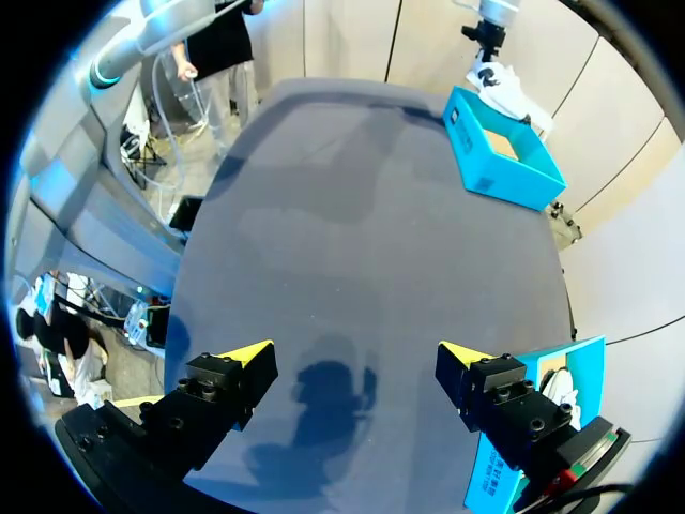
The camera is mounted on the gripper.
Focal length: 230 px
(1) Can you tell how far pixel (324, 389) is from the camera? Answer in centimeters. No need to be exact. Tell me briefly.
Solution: Estimated at 33 cm.
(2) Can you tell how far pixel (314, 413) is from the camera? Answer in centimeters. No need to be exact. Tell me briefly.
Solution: Estimated at 31 cm.
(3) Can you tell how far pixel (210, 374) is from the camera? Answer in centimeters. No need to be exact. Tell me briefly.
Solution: Estimated at 6 cm.
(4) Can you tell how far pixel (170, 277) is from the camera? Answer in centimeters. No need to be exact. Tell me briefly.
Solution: Estimated at 63 cm.
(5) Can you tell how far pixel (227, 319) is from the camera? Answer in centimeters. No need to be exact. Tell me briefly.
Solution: Estimated at 35 cm.
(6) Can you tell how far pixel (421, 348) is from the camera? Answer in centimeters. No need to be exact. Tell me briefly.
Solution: Estimated at 36 cm.
